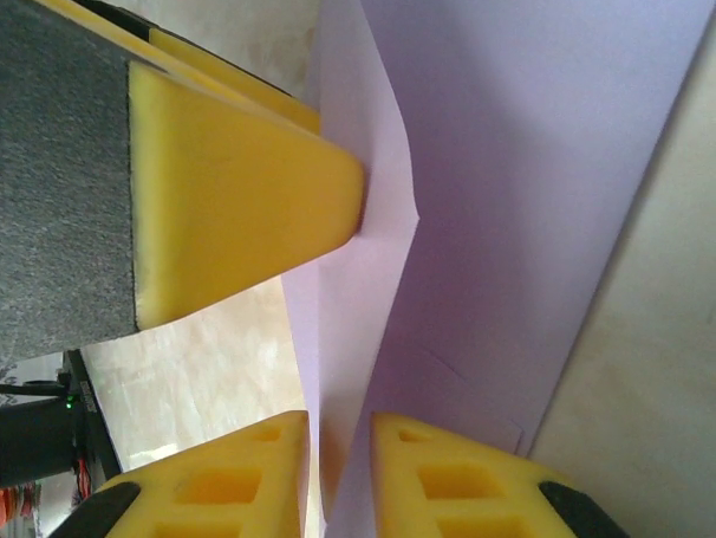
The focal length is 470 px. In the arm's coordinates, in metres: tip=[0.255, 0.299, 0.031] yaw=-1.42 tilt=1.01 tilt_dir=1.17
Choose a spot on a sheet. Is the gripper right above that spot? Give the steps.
Sheet: at (527, 148)
Where the gripper would land: (341, 435)
Offset right in the image ≈ 0.029 m
Offset up in the image ≈ 0.054 m
Image right, in the arm's axes = (cos(yaw), sin(yaw)) = (cos(-1.42), sin(-1.42)) = (0.150, -0.989)
Image up, in the arm's axes = (-sin(yaw), cos(yaw)) = (0.989, 0.150)
Move = offset right × image right + offset up × image up = 0.029 × (0.150, -0.989) + 0.054 × (0.989, 0.150) = (0.058, -0.021) m
Goal = tip + move = (0.255, 0.299) + (0.058, -0.021) = (0.313, 0.278) m
Length of the move = √(0.058² + (-0.021)²) = 0.062 m
Lined up (within 0.02 m)? 0.062 ≥ 0.02, so no
